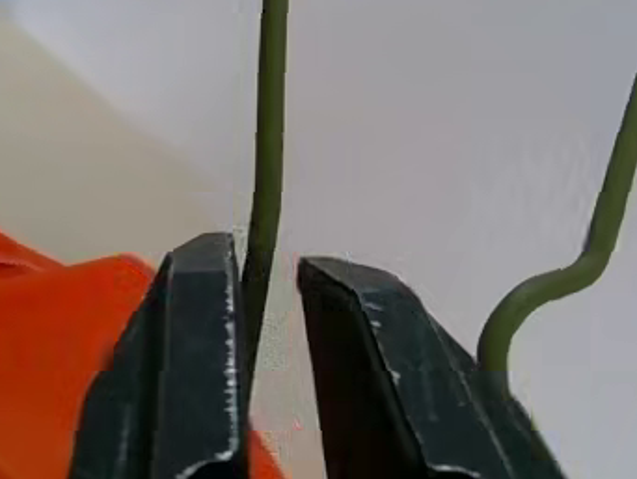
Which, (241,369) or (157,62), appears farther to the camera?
(157,62)

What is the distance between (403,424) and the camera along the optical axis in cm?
6.6

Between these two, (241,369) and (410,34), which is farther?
(410,34)

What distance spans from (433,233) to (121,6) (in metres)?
0.395

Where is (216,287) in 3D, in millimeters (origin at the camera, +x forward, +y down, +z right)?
(77, 5, -11)

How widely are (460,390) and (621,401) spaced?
0.593m

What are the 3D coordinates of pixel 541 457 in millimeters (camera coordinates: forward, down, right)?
(66, 19, 19)

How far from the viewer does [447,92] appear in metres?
0.639

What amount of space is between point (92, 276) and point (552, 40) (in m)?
0.460

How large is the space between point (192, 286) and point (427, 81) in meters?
0.593

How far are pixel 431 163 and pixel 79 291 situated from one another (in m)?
0.411

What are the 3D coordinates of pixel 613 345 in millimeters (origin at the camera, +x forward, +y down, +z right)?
(608, 83, 228)

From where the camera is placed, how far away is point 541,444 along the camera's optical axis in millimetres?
68

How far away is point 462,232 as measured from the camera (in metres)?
0.636

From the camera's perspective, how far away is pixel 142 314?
0.249 feet

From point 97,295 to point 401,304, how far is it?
237 millimetres

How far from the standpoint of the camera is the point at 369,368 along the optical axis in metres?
0.071

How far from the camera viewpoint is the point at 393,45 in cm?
65.2

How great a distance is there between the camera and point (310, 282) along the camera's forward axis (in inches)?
3.48

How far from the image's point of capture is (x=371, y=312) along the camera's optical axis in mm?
76
